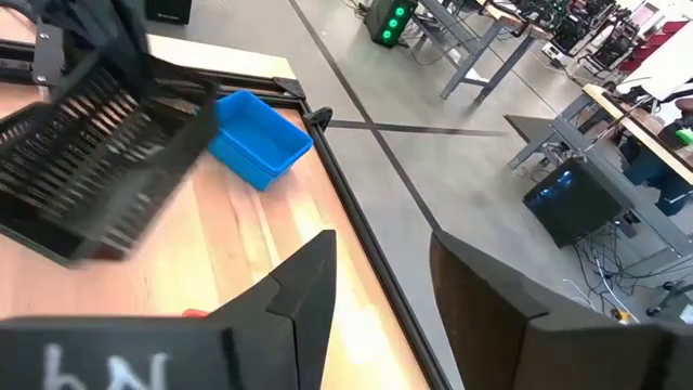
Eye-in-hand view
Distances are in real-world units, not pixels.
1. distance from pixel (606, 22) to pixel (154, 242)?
21.1 ft
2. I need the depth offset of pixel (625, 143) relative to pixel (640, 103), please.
2.6 ft
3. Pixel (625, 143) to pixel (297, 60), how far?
10.9 ft
